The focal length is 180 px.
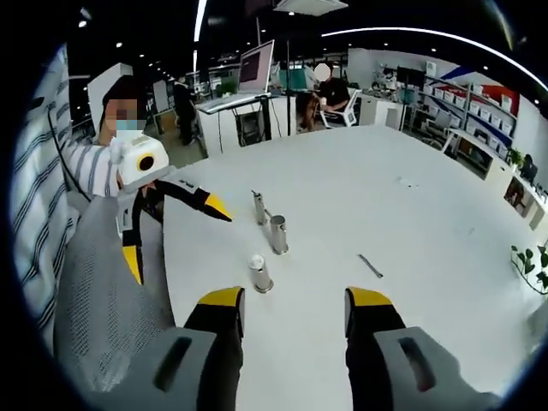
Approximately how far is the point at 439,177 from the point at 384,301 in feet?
2.079

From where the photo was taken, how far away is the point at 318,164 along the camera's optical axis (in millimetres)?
494

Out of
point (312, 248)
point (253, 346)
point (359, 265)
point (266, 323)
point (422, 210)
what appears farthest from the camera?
point (422, 210)

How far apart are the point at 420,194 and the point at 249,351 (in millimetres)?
502

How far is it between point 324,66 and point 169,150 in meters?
3.199

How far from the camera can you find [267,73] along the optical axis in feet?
1.815

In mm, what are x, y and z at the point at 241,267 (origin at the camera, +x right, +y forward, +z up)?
(-66, 258, -87)

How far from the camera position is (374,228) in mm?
307

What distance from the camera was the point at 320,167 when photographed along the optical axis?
483mm

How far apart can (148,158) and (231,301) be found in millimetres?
200

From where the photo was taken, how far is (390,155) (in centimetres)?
56.2

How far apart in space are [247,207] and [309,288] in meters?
0.206

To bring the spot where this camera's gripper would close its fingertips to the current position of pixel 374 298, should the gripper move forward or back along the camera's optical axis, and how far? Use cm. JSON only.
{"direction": "back", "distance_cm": 4.1}

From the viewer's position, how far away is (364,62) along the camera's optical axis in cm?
361.4

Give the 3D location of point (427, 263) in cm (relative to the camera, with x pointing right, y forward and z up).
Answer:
(24.9, 23.5, -9.4)

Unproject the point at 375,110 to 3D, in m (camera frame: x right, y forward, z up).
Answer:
(1.670, 2.710, 1.855)

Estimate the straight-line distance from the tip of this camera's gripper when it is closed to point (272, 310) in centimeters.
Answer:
10.8

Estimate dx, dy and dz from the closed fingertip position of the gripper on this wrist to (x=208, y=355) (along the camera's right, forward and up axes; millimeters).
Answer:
(-32, -81, 10)

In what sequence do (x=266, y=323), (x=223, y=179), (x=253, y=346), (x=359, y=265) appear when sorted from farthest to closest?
(x=223, y=179) > (x=359, y=265) > (x=266, y=323) > (x=253, y=346)

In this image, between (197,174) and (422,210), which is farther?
(197,174)

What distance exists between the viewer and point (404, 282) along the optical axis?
0.713 feet

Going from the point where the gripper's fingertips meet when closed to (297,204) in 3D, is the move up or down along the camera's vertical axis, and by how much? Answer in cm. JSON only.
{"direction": "up", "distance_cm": 7.3}

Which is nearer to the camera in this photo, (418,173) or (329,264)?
(329,264)

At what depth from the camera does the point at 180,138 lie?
142.11 inches

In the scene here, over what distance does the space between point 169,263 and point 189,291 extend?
75 millimetres

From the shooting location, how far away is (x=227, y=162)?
53.5 centimetres

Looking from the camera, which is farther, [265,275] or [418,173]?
[418,173]
